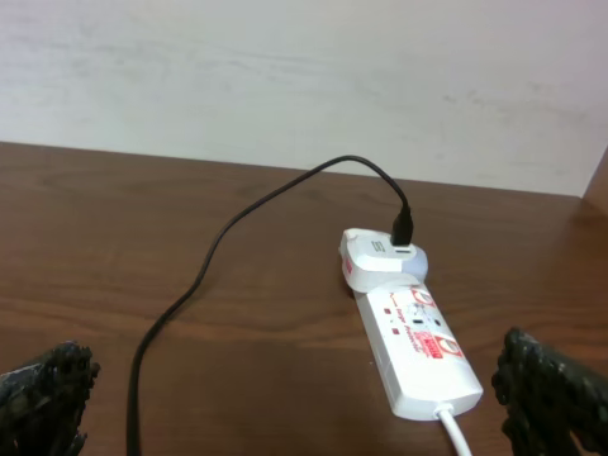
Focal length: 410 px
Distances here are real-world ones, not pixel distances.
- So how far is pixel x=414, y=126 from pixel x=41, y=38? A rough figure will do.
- about 52 cm
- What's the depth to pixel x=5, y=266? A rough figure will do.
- about 35 cm
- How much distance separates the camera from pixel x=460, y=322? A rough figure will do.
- about 38 cm
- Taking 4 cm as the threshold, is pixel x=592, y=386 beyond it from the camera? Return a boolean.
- true
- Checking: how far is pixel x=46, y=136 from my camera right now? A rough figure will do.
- about 56 cm
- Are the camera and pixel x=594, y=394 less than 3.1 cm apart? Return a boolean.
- false
